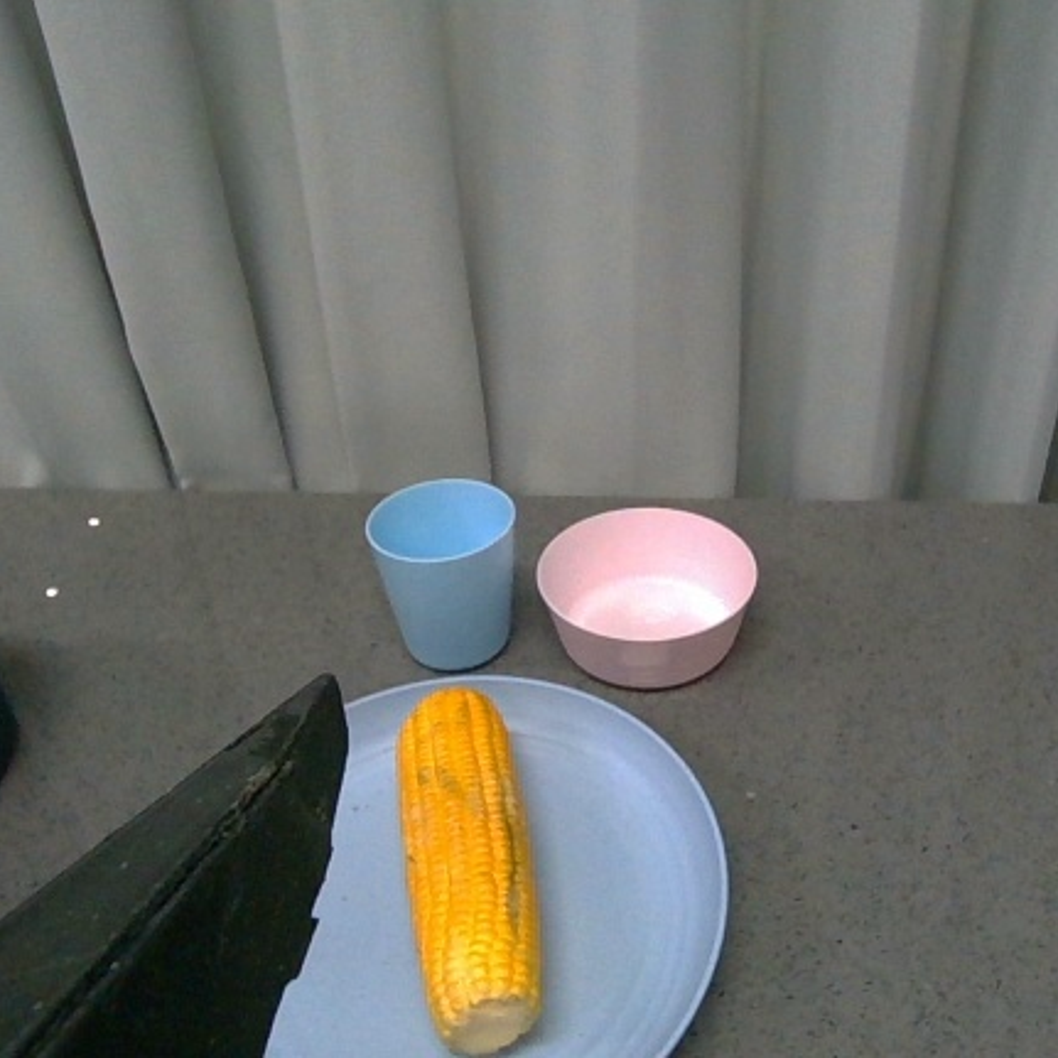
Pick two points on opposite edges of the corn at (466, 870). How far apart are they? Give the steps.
Real span ≈ 4.6 cm
Edge pixels: (409, 878), (531, 863)
Apparent span = sqrt((531 - 409)^2 + (878 - 863)^2) = 123 px
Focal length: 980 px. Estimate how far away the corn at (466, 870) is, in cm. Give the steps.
Distance = focal length * real span / apparent span = 980 * 4.6 / 123 = 36.7 cm
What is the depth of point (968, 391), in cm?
66.5
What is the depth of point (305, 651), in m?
0.547
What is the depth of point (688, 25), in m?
0.531
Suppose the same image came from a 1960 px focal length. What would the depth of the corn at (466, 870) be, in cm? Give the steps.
Distance = focal length * real span / apparent span = 1960 * 4.6 / 123 = 73.3 cm
